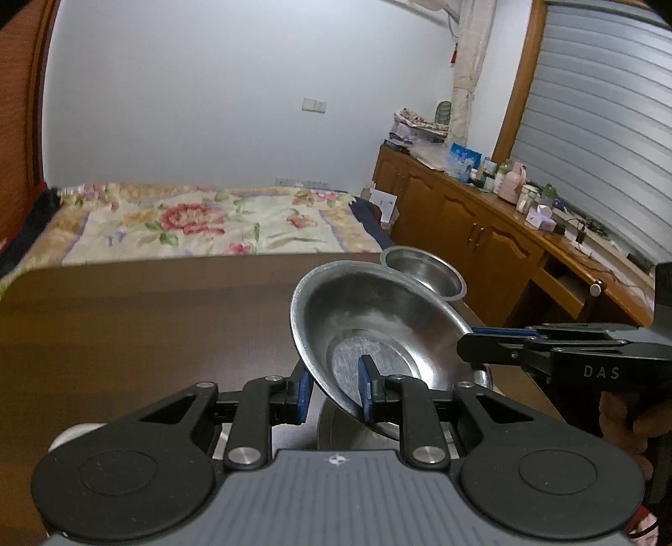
the point at <551, 106> distance from the shallow stainless-steel plate seen at <378, 332>: 6.5 ft.
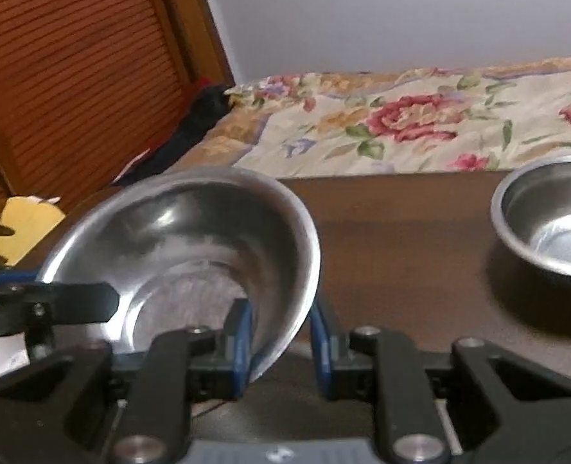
the point at <291, 24> distance from the point at <340, 146>: 4.3 ft.
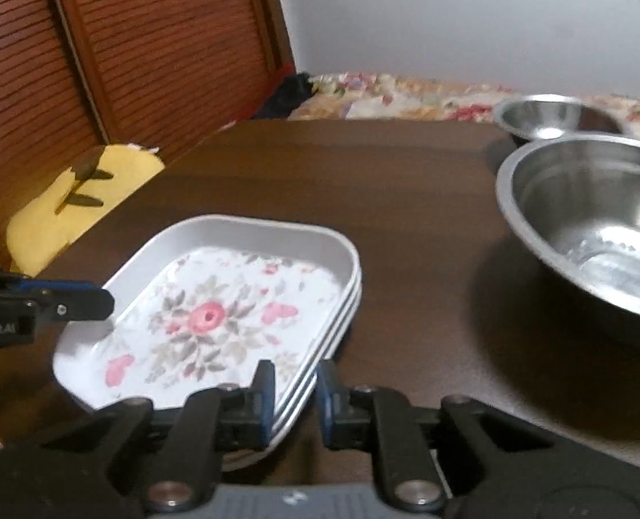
the large steel bowl seen at <631, 233> distance from the point at <119, 134>: 3.1 ft.
